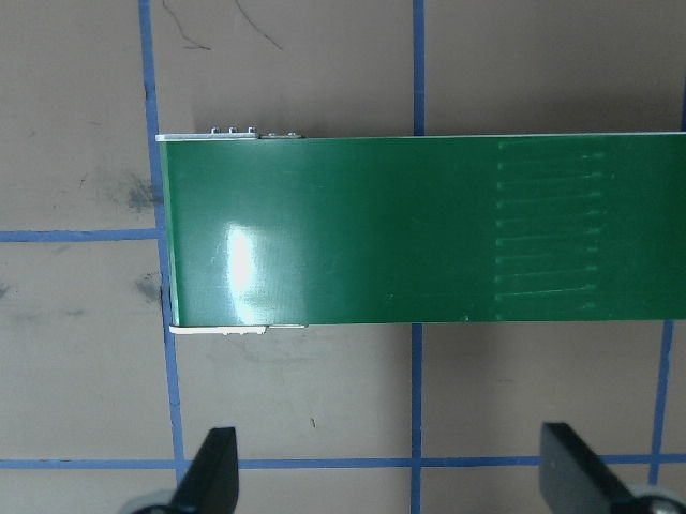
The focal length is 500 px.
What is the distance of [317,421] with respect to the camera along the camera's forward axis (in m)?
0.50

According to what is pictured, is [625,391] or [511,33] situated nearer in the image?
[511,33]

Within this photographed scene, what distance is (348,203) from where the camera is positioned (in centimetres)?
39.7

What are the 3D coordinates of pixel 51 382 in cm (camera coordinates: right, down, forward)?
(-29.6, 12.7, 49.5)

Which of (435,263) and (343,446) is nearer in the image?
(435,263)

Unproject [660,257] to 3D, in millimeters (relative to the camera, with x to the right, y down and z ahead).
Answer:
(253, 1, 400)

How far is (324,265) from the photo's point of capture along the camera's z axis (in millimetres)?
405

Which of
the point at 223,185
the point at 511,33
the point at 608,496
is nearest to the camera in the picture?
the point at 608,496

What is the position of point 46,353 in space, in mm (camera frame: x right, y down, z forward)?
(-299, 97, 490)

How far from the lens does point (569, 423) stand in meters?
0.49

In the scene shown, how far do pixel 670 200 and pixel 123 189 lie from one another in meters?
0.47

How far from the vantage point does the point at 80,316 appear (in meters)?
0.48

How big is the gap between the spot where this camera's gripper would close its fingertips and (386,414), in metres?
0.35

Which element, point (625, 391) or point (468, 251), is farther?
point (625, 391)

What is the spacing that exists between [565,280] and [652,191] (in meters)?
0.10

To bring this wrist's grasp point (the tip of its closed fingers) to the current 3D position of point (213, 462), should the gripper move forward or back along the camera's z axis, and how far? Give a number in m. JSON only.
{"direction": "back", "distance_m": 0.036}

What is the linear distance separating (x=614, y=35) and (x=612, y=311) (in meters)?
0.24

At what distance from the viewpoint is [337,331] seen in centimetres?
48.2

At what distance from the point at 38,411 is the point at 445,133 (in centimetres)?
48.7

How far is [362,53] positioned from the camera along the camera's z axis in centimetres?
44.1

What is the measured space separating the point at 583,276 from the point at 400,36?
259 mm

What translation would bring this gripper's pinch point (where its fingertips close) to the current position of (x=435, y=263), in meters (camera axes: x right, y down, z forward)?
(0.060, -0.052, 0.242)

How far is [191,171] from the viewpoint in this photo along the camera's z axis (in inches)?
15.46

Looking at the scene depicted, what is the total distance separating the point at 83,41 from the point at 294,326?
318 mm

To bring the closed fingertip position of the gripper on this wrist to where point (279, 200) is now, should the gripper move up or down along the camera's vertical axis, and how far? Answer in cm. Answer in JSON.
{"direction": "up", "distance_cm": 10.3}

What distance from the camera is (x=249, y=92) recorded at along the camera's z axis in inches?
17.65

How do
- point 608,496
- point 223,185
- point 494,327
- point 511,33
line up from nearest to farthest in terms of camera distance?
point 608,496 → point 223,185 → point 511,33 → point 494,327
